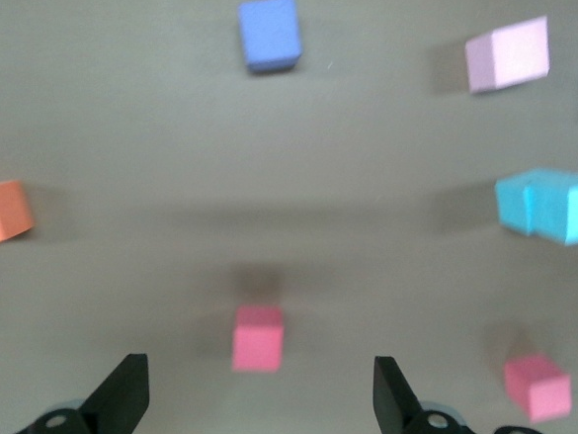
How far does the camera sit from the spot at <554, 14>?
Approximately 47.8 centimetres.
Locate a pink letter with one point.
I can't answer that: there isn't a pink letter in the photo.
